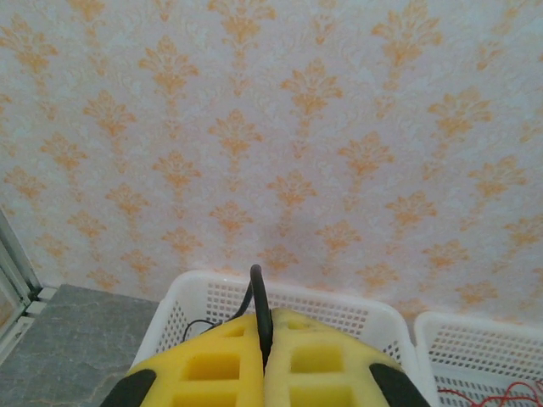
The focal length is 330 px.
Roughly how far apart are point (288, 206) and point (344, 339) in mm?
346

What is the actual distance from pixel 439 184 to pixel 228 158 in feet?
0.779

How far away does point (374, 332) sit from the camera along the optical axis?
507mm

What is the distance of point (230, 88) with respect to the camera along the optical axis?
1.088 ft

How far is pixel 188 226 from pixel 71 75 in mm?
224

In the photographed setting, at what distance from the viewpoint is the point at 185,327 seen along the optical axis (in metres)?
0.510

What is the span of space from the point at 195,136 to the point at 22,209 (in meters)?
0.313

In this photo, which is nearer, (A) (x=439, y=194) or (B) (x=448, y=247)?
(A) (x=439, y=194)

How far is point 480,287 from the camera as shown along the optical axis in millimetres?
461

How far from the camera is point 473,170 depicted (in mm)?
353

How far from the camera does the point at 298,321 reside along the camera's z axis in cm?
8.3

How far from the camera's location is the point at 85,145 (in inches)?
15.68

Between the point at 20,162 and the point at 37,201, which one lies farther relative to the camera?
the point at 37,201

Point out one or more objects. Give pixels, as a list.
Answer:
- thin black strand (259,292)

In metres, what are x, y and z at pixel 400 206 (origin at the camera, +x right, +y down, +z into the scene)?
(0.158, 0.003, 0.395)

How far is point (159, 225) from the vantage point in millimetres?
468

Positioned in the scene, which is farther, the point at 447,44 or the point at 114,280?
the point at 114,280

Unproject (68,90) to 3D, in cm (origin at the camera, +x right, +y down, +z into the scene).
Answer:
(-21.4, -12.3, 35.5)
